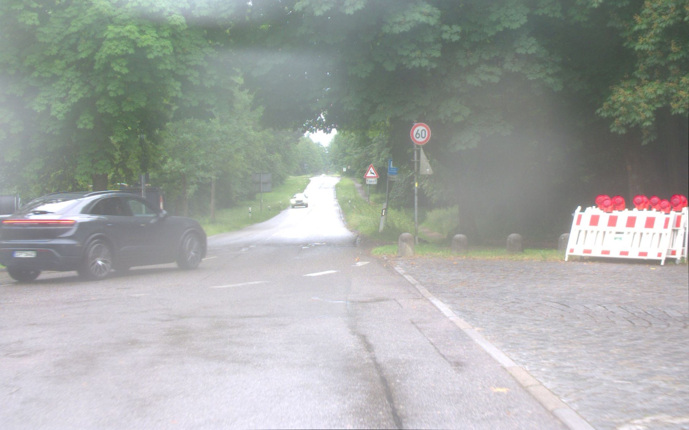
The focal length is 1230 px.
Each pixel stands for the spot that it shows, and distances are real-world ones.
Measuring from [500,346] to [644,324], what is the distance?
326 cm

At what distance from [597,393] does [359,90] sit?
2740 centimetres

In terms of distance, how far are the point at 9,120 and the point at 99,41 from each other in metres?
5.65

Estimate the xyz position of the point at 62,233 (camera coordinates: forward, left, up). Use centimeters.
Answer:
(2139, 486, -40)

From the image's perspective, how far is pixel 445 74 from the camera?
3531 centimetres

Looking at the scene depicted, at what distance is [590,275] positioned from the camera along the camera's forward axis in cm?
2112

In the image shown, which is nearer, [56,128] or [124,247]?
[124,247]

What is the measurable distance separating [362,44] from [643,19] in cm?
775

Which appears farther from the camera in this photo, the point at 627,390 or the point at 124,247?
the point at 124,247

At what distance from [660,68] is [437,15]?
239 inches

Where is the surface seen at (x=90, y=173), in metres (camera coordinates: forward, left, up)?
(35.92, 7.34, 1.08)

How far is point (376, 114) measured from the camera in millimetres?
38119

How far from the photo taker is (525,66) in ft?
111

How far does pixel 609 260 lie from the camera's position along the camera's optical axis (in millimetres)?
24376

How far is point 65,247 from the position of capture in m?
21.3

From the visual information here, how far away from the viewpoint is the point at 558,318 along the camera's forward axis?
1450 centimetres

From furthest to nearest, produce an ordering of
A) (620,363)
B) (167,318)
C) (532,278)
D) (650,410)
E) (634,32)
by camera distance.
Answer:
(634,32), (532,278), (167,318), (620,363), (650,410)

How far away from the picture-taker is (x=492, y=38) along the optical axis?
34.4 metres

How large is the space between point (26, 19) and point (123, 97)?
387 cm

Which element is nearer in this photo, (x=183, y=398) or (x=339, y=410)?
(x=339, y=410)

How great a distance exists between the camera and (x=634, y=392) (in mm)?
8934

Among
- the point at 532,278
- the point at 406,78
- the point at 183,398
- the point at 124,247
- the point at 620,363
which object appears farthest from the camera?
the point at 406,78

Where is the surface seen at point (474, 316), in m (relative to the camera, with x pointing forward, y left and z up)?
(14.58, -1.57, -1.26)
